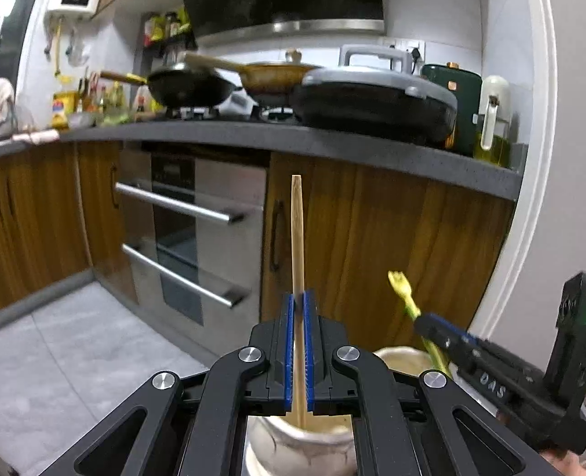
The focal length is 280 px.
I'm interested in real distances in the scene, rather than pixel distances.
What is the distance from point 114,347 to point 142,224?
53.1 cm

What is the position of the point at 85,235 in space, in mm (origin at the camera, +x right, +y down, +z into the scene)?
(-1025, -3, 1103)

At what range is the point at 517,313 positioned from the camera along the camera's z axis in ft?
0.904

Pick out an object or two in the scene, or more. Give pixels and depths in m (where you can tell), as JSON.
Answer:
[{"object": "wooden chopstick", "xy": [297, 240]}, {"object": "cream ceramic pot", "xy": [300, 457], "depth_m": 0.128}, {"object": "spoon", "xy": [401, 289]}, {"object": "grey countertop", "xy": [254, 135], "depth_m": 0.479}]

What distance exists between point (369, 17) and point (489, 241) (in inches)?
33.22

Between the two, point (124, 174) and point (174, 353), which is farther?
point (174, 353)

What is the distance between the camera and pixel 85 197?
1000 mm

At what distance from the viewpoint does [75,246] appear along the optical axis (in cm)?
106.8

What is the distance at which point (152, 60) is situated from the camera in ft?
4.149

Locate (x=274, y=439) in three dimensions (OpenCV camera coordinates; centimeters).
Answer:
(-1.2, 12.1, 13.5)

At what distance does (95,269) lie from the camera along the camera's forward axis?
1165 mm

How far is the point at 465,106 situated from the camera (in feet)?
1.889

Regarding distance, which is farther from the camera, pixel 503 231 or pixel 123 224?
pixel 123 224

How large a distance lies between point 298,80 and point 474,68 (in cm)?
63.5

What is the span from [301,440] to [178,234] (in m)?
0.680

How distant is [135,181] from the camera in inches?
29.46

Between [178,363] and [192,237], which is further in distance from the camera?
[178,363]

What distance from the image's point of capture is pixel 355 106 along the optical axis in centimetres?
37.0
